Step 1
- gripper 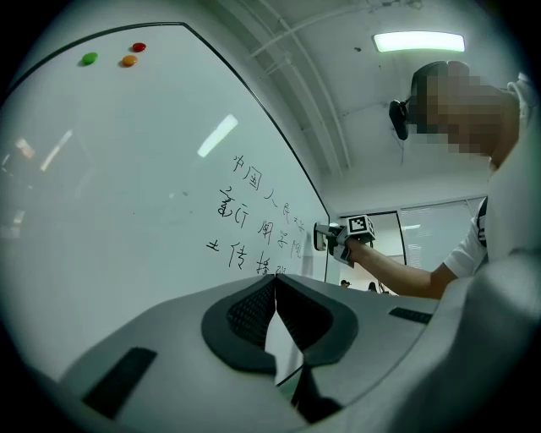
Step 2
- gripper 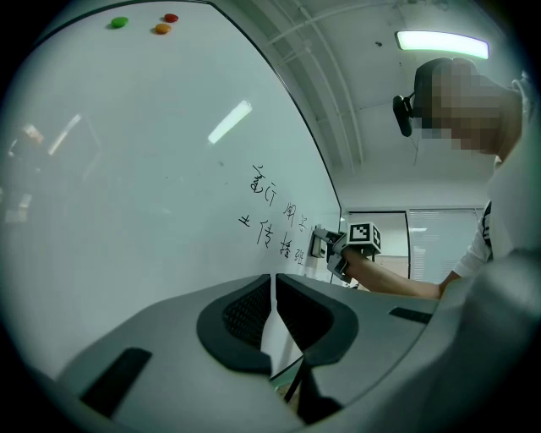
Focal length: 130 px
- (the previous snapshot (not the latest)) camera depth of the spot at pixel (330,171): 8.2 ft
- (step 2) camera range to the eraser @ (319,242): 1.3 ft
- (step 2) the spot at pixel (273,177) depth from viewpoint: 0.9 ft
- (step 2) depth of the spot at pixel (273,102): 0.9 ft
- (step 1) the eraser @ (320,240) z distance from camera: 1.5 ft
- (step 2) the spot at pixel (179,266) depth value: 0.4 ft
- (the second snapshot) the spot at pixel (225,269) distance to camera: 0.6 ft
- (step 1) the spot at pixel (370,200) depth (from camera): 5.9 ft
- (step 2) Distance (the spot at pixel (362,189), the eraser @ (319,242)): 7.1 ft
